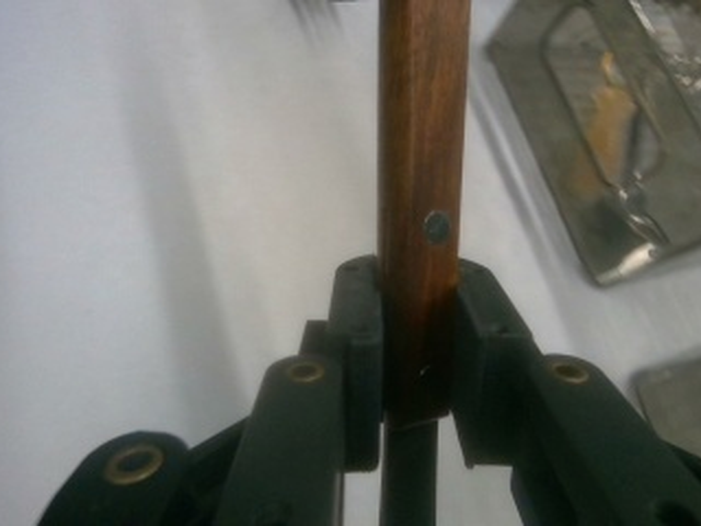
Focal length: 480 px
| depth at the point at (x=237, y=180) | 183 millimeters |
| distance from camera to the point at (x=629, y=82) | 186 millimeters |
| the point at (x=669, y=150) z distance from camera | 176 millimeters |
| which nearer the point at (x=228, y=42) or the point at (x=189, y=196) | the point at (x=189, y=196) |
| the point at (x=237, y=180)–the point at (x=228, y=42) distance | 69 millimeters |
